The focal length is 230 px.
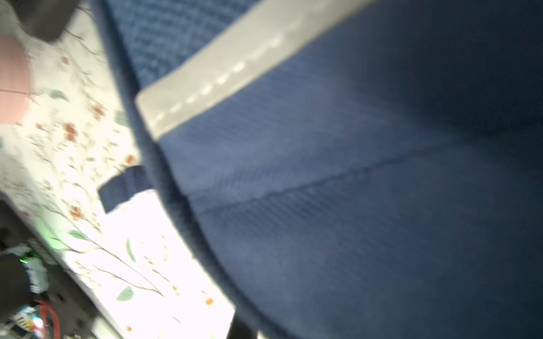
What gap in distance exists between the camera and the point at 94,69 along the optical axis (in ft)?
0.669

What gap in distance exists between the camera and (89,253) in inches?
9.29

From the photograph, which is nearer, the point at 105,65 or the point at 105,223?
the point at 105,65

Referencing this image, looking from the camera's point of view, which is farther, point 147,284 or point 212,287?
point 147,284

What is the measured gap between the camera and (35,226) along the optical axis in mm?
263

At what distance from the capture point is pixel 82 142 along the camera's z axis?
0.220m

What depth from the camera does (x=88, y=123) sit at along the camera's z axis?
21.4 centimetres

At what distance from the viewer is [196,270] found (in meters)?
0.192

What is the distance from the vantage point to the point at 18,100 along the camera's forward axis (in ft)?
0.761

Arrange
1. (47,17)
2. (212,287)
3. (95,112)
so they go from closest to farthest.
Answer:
1. (47,17)
2. (212,287)
3. (95,112)

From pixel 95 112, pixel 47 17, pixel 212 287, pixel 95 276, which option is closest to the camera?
pixel 47 17

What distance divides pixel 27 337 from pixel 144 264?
228mm

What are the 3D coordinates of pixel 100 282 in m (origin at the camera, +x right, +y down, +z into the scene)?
(-0.174, 0.107, 0.235)

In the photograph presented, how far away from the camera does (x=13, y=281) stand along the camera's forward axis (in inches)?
9.25

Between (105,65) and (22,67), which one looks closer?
(105,65)

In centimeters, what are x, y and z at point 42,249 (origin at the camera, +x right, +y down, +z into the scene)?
(-26.1, 8.6, 26.1)

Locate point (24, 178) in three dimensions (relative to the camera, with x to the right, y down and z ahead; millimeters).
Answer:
(-283, 9, 259)

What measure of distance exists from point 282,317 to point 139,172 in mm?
182

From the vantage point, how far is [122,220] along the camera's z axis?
214 millimetres

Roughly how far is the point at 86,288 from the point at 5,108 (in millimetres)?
193

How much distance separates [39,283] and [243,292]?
0.314 metres

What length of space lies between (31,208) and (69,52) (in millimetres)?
175

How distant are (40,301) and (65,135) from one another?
0.590 ft
